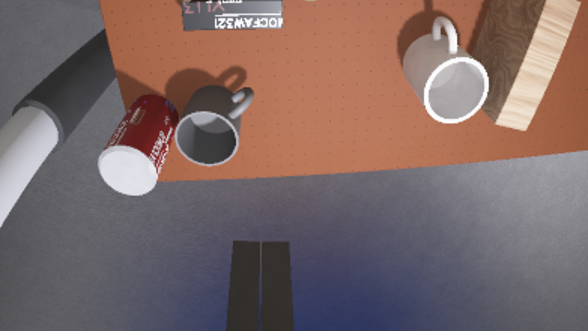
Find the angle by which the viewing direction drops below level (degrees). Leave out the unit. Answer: 53
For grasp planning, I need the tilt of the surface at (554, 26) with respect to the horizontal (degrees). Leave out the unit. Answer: 0
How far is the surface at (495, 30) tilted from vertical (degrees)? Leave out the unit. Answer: 0
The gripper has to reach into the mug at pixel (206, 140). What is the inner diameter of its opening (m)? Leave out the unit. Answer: 0.066
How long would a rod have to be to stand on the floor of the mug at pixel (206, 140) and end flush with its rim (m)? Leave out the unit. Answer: 0.063
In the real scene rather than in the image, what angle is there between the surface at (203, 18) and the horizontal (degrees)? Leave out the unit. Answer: 0
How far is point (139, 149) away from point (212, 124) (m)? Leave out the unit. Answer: 0.129
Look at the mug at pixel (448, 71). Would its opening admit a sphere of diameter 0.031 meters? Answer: yes
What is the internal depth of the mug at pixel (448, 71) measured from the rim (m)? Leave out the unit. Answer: 0.076
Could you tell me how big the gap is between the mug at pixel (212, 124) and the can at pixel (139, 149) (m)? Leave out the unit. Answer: 0.011
